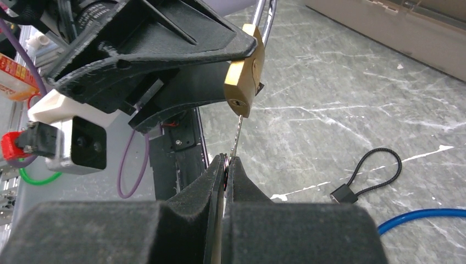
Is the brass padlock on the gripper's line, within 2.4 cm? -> nope
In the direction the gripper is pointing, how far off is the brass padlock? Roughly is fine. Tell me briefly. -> Roughly 4 cm.
